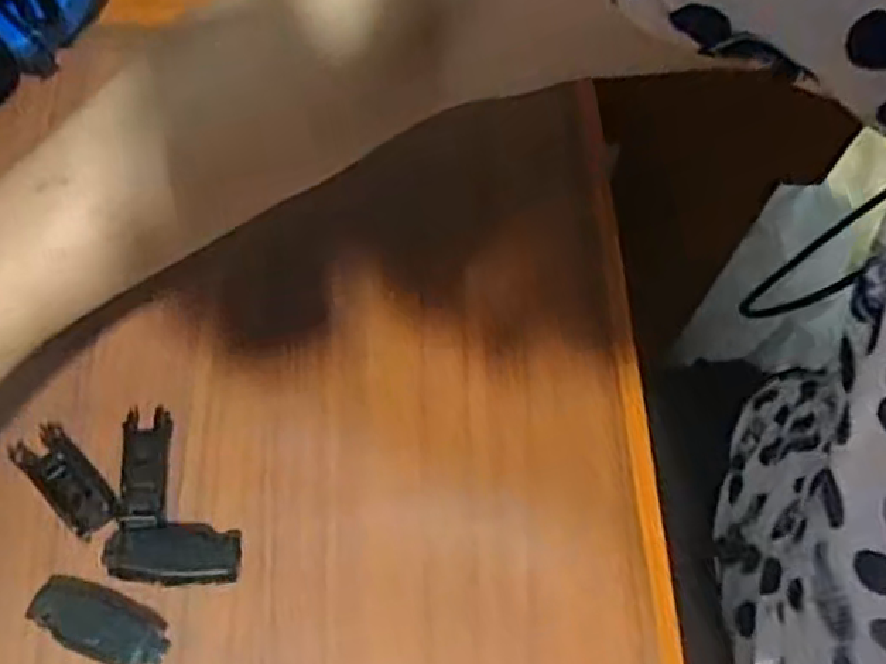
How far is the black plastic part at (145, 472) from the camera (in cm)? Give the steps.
Endpoints: (156, 407), (148, 523)
Actual span ≈ 4.5 cm
Span in the image = √((156 − 148)² + (523 − 407)²) = 116 px
Focal length ≈ 940 px
Distance = focal length × actual span ÷ span in the image = 940 × 4.5 ÷ 116 = 36.5 cm
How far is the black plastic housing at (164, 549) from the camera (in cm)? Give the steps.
Endpoints: (103, 549), (242, 558)
Actual span ≈ 5.2 cm
Span in the image = √((242 − 103)² + (558 − 549)²) = 139 px
Distance = focal length × actual span ÷ span in the image = 940 × 5.2 ÷ 139 = 35.2 cm
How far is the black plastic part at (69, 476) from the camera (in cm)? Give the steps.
Endpoints: (22, 439), (100, 533)
Actual span ≈ 4.7 cm
Span in the image = √((100 − 22)² + (533 − 439)²) = 122 px
Distance = focal length × actual span ÷ span in the image = 940 × 4.7 ÷ 122 = 36.2 cm
